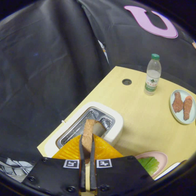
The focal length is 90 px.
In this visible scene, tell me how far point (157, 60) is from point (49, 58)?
508 millimetres

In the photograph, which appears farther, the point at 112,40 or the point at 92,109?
the point at 112,40

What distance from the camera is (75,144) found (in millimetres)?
102

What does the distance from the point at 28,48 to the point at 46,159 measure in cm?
52.7

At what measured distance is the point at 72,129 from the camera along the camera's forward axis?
0.641ft

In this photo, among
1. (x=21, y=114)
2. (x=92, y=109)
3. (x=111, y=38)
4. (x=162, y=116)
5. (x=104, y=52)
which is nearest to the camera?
(x=92, y=109)

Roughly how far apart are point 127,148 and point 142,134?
7.8cm

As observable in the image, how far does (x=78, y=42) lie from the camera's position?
447 millimetres

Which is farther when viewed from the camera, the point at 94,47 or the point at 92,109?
the point at 94,47

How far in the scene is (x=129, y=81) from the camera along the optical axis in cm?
48.5

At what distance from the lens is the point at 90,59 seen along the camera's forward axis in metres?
0.565

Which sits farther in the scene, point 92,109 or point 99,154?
point 92,109

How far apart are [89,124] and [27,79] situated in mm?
456

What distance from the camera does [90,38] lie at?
0.461 m

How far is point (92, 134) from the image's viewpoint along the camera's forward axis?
124 mm

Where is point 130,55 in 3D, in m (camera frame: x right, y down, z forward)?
(0.234, -0.338, 0.520)

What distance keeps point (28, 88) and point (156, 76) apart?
624 millimetres

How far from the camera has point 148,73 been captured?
30.7cm

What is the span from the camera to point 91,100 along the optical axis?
17.91 inches

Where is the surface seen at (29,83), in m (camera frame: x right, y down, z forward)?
(-0.369, -0.102, 0.379)

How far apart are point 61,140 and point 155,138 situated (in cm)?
32.7

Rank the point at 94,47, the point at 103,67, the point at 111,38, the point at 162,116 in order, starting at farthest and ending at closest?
the point at 103,67 → the point at 94,47 → the point at 111,38 → the point at 162,116

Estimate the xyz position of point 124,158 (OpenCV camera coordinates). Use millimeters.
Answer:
(28, 67, 65)
